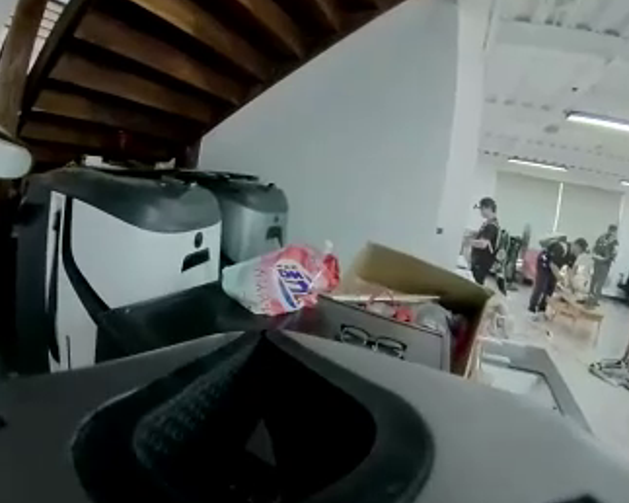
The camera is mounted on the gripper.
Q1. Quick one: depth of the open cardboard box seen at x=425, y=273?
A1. Roughly 123.4 cm.

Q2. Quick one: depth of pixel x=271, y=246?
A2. Roughly 158.8 cm.

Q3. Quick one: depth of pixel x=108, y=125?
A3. Roughly 145.3 cm.

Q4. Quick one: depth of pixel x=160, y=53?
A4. Roughly 115.2 cm.

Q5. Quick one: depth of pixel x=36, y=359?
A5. Roughly 81.9 cm.

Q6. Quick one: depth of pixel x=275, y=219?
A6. Roughly 153.8 cm.

